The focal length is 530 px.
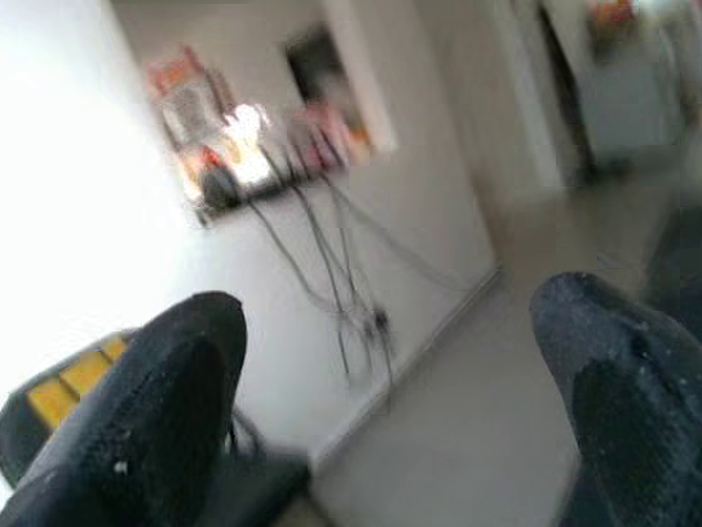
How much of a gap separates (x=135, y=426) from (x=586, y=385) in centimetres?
6.4

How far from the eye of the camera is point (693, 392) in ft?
0.211

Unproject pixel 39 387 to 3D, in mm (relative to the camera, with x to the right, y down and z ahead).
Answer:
(-565, 225, 954)

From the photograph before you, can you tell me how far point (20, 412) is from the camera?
3.053 feet

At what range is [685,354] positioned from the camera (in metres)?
0.069

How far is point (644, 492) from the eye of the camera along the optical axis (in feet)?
0.228

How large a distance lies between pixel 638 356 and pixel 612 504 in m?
0.023

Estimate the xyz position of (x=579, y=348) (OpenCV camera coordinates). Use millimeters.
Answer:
(36, 13, 83)

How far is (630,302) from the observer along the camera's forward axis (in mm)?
83

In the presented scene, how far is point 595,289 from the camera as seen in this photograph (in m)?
0.088

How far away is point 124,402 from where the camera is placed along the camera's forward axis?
0.216ft

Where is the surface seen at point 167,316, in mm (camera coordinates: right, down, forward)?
(-29, 8, 84)

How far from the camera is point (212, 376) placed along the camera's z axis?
82 millimetres

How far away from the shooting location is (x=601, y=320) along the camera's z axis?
7.9cm

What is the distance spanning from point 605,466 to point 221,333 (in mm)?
62
